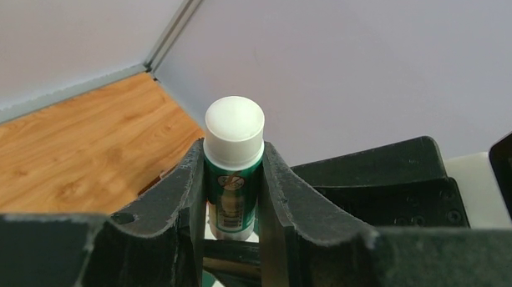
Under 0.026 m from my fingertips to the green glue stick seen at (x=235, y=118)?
No
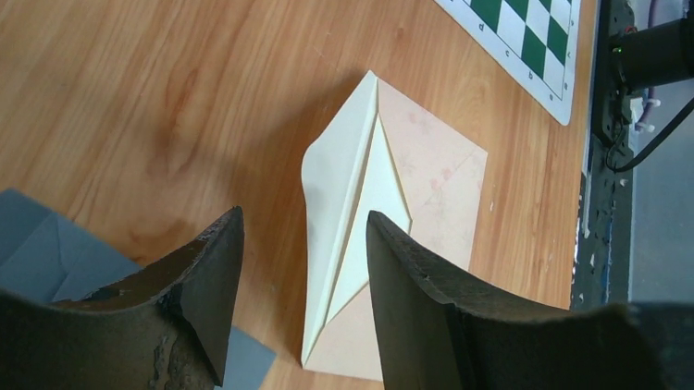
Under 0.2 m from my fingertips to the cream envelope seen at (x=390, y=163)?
Yes
